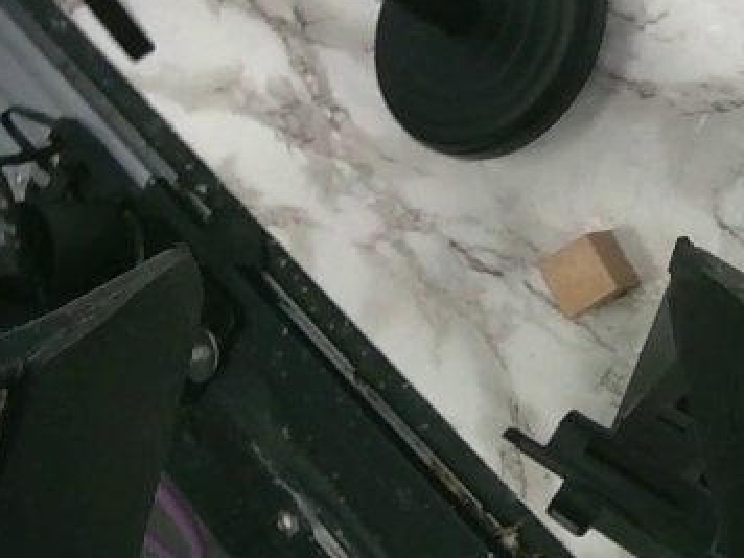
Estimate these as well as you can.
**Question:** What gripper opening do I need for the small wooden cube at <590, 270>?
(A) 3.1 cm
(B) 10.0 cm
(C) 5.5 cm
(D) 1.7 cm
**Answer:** A

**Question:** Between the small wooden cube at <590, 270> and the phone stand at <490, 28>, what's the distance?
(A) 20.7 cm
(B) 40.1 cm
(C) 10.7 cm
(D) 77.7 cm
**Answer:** C

